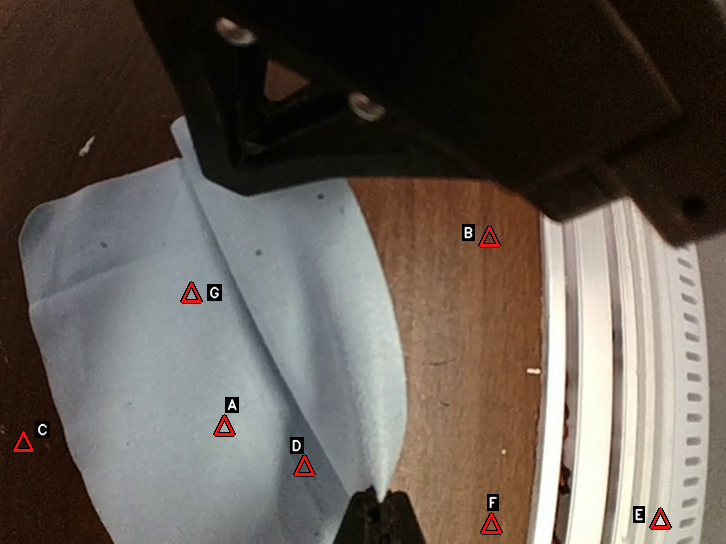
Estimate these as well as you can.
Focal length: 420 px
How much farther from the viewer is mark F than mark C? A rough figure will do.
~3 centimeters

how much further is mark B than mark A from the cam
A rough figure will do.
~5 centimeters

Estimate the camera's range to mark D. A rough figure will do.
~12 centimeters

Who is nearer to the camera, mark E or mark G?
mark G

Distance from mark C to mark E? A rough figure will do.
~26 centimeters

